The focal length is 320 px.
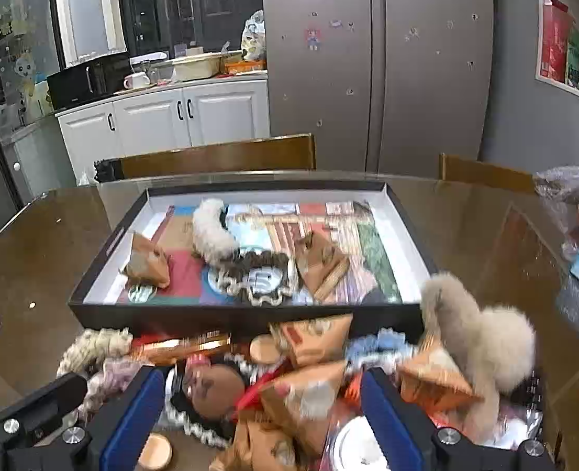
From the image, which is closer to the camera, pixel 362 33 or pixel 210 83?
pixel 362 33

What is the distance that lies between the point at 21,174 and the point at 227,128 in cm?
129.5

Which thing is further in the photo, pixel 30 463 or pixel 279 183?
pixel 279 183

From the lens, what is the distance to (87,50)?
63.50 inches

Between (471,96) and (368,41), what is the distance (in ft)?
1.521

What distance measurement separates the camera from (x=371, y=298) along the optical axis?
26.5cm

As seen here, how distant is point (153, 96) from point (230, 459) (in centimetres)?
178.2

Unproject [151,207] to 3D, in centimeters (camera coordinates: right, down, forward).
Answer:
(-18.2, -4.1, 39.9)

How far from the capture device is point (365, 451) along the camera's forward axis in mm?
143

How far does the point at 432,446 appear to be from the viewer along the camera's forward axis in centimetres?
6.6

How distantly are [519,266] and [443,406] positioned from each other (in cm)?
26.4

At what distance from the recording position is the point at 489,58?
967 mm

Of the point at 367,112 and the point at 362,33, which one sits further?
the point at 367,112

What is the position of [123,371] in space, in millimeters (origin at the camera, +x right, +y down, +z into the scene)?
(-102, 81, 166)

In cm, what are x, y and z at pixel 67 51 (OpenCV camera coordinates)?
(-144.9, -134.9, 154.9)

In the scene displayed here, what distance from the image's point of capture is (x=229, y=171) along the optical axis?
0.618 metres

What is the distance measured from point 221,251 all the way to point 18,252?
1.211ft

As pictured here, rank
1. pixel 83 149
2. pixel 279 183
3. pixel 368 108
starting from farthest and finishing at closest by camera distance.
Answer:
pixel 83 149 > pixel 368 108 > pixel 279 183

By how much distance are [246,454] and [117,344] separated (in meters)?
0.124

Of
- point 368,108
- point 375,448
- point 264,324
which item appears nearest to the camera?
point 375,448

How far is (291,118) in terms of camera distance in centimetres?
121.6

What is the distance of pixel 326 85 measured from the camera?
1.129m

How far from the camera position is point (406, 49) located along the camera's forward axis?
3.315 feet
